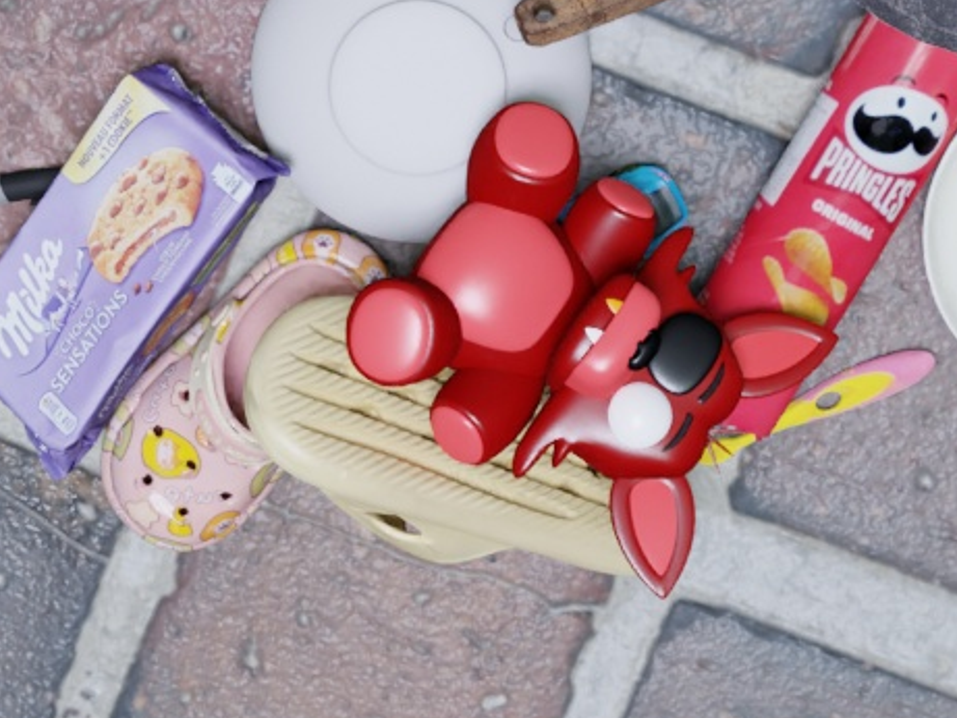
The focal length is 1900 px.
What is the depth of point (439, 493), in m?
0.924
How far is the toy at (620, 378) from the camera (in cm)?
90.3
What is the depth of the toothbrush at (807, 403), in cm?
100.5
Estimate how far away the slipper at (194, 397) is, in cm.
98.1
